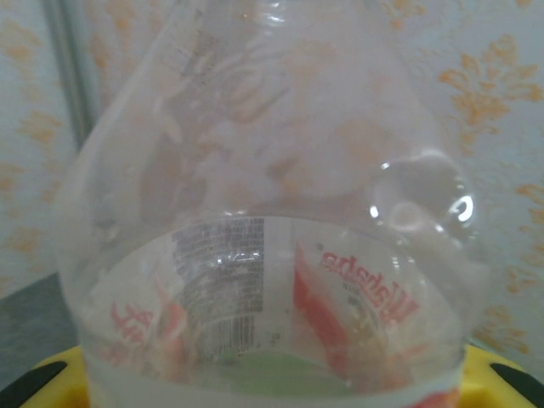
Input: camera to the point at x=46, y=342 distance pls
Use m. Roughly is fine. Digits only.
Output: 0.52
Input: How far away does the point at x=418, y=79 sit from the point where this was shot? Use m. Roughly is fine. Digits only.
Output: 0.23
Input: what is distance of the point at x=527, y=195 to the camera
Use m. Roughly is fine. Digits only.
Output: 0.22
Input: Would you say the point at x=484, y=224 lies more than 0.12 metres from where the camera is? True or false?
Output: true
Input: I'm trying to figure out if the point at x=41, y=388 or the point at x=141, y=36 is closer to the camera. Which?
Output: point at x=41, y=388
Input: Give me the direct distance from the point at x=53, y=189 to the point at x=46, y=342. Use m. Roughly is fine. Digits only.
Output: 0.25
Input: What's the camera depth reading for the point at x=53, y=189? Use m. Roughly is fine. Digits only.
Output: 0.58
